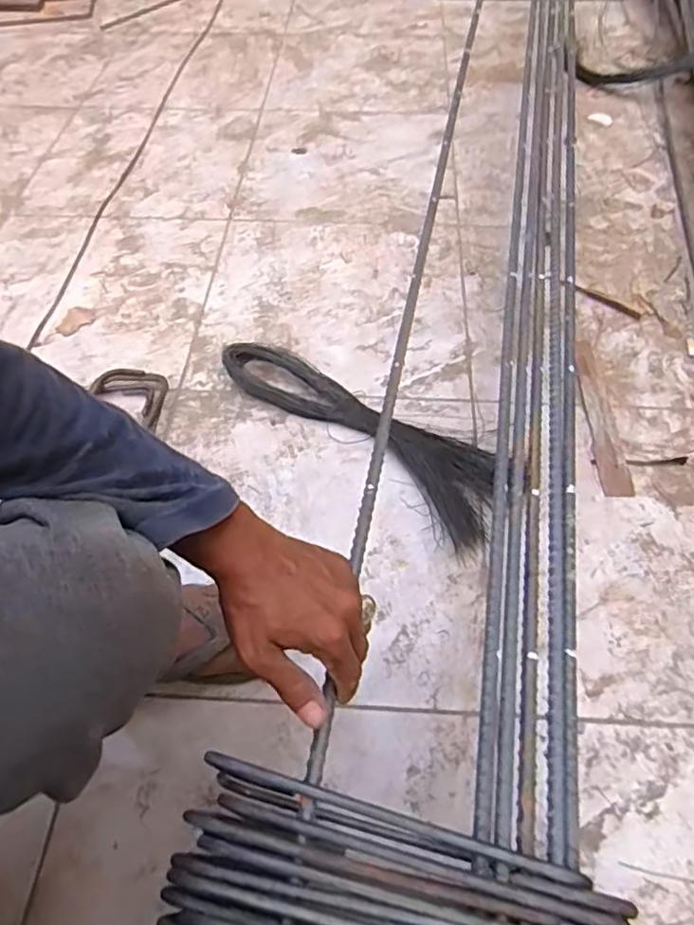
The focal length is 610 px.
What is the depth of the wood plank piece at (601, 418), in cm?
80.0
